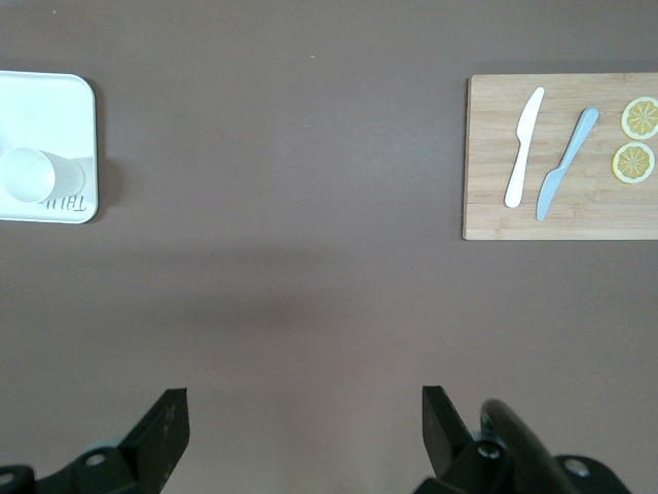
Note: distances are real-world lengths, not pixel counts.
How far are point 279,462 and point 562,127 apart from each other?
2.282 feet

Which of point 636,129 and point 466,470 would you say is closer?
point 466,470

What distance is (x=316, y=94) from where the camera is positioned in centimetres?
58.9

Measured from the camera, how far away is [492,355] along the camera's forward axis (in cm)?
63.7

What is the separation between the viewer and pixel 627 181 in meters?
0.59

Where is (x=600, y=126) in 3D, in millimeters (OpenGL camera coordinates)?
(397, 180, -580)

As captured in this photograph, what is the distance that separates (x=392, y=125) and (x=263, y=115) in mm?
192

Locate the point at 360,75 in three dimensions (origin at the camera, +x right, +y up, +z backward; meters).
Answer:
(0.043, 0.255, -0.584)

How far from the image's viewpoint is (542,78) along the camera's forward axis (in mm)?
572

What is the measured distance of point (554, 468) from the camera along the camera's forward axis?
9.3 cm

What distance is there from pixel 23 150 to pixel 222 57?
0.985ft

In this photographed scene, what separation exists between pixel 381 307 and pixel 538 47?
448mm

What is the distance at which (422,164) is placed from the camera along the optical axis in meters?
0.60

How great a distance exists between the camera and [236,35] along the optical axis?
0.58 metres

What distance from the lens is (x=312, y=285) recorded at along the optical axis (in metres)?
0.63

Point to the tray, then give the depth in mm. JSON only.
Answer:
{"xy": [51, 102], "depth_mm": 591}

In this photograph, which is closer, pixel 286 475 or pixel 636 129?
pixel 636 129
